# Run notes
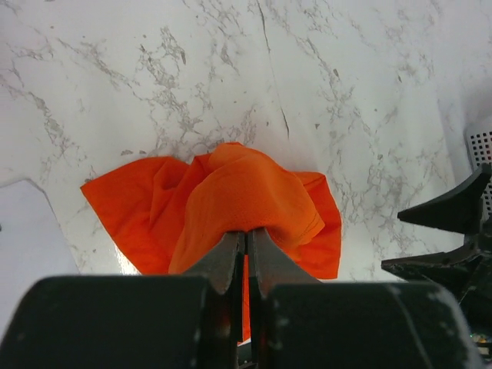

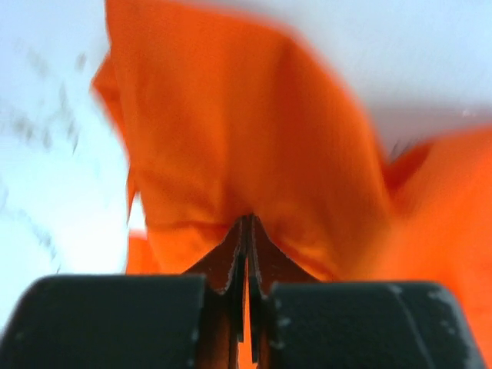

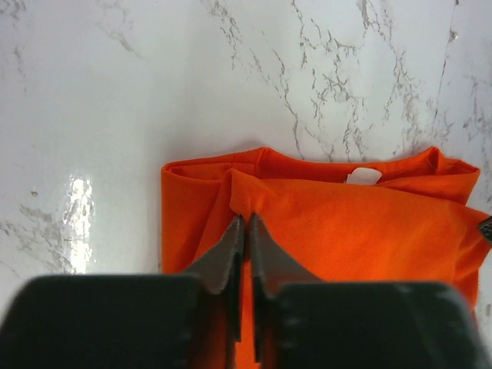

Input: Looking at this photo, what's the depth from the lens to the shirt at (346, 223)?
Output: 18.3 cm.
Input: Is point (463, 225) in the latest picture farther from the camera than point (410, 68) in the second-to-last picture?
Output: Yes.
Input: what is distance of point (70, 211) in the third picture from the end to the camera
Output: 39.5 cm.
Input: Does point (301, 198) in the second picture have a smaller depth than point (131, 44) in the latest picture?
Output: Yes.
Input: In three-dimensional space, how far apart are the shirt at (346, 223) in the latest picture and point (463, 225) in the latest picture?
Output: 10.1 cm.
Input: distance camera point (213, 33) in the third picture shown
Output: 17.1 cm.
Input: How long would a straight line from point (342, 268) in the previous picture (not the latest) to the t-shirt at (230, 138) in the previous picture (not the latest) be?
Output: 8.1 cm.
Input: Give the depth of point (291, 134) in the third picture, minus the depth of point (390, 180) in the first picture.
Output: -32.7 cm.
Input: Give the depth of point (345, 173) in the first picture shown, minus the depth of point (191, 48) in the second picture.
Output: 38.5 cm.
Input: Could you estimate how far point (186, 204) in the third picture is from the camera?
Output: 16.6 cm.
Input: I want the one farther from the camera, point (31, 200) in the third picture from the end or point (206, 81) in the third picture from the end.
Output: Point (206, 81) in the third picture from the end.
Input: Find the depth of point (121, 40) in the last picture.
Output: 15.7 cm.
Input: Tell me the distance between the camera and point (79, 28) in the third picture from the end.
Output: 41.0 cm.
